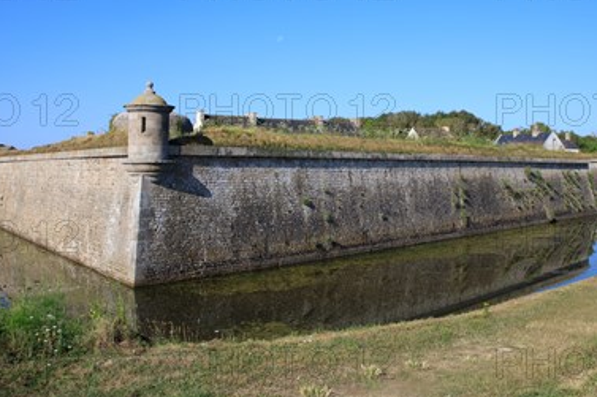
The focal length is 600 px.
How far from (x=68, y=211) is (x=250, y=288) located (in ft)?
26.4

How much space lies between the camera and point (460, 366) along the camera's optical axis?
7.21 metres

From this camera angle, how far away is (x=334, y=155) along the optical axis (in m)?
20.5

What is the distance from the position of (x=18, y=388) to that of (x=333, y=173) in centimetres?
1510

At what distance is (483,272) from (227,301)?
8.03m

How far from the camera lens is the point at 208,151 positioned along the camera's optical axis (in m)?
16.7

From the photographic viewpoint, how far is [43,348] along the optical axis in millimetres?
7414

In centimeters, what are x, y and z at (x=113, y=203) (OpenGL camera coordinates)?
(-504, -11, -1670)

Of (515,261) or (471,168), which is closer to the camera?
(515,261)

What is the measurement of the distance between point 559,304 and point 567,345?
3.26 m

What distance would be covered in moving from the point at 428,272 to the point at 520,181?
15832mm

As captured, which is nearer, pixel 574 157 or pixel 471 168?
pixel 471 168

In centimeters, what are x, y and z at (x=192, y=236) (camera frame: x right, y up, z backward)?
(-280, -99, -1622)

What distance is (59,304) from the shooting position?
855cm

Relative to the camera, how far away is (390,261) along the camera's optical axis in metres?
19.1

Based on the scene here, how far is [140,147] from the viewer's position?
15.2 meters

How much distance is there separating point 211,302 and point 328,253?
6.36 meters

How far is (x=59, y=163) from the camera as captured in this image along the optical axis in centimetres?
2154

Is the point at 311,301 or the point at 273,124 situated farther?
the point at 273,124

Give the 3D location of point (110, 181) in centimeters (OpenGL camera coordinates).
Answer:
(-529, 51, -1720)

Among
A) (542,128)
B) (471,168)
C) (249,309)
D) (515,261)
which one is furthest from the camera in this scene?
(542,128)

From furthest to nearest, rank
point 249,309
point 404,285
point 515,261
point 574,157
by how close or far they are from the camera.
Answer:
1. point 574,157
2. point 515,261
3. point 404,285
4. point 249,309

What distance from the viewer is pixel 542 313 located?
403 inches
